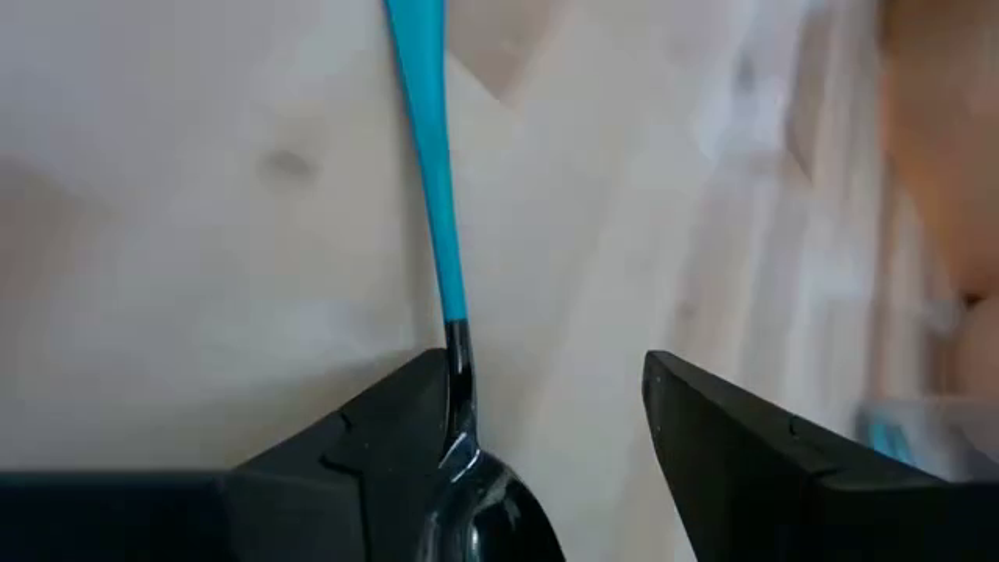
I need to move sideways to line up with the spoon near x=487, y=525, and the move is 0.5in left.
